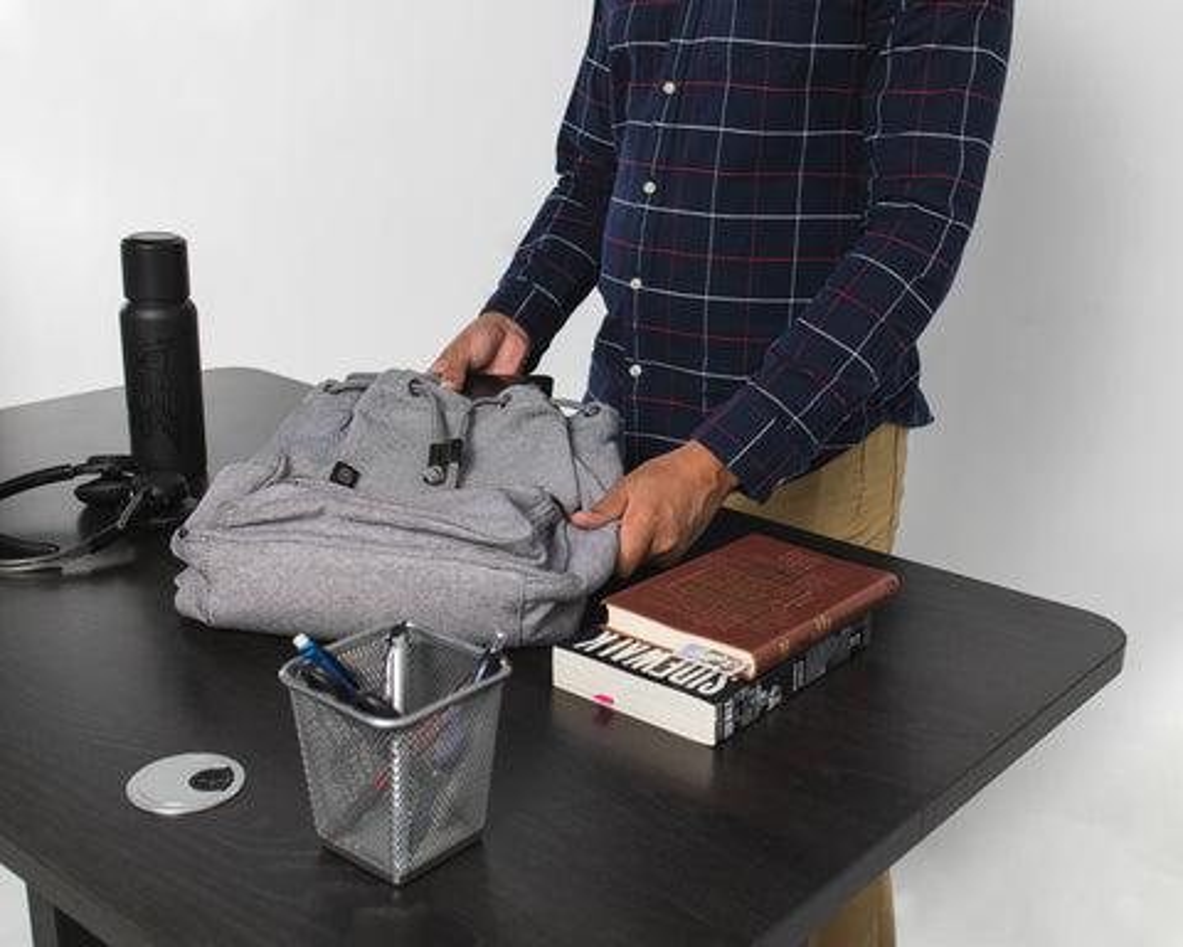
- the round metal grommet cover at [186, 783] size along longest axis: 0.2 ft.
- the book cover at [691, 681] camera range: 4.0 ft.
- foreground pick, the mesh pencil holder vs the brown leather book: The mesh pencil holder.
- Distance (the mesh pencil holder at [400, 755], the book cover at [691, 681]): 0.7 ft.
